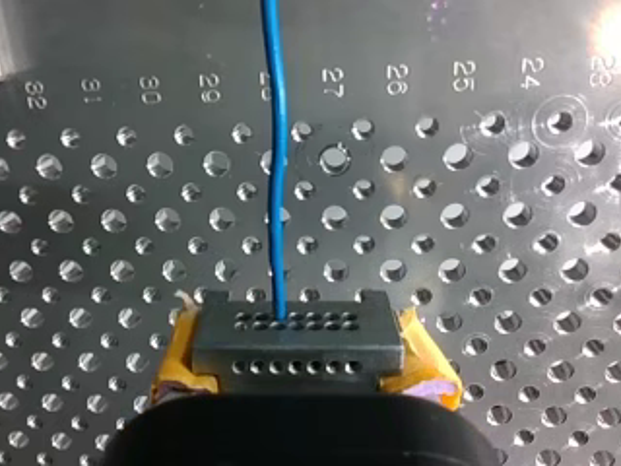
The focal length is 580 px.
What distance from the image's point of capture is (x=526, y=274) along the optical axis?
20.5 cm

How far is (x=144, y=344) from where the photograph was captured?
22.7 centimetres

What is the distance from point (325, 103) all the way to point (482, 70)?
0.160 ft

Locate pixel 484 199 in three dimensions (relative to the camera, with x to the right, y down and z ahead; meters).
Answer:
(0.057, -0.011, 0.197)

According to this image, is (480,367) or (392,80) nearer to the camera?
(392,80)

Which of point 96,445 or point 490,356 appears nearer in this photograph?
point 490,356

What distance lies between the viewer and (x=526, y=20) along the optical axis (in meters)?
0.18

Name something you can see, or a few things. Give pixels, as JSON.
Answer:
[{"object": "blue cable", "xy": [278, 195]}]

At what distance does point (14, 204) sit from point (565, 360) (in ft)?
0.68

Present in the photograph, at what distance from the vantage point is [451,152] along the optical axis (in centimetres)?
19.2

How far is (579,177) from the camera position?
7.57 inches

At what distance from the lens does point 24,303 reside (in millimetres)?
225

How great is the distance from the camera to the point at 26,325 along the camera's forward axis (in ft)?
0.75

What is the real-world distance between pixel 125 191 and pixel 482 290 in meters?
0.13

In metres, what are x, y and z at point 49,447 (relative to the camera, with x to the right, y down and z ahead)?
(-0.114, 0.094, 0.249)

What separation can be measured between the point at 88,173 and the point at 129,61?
42 mm

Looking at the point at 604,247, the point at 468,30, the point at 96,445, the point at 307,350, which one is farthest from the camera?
the point at 96,445

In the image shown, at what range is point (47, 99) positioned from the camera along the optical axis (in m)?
0.20
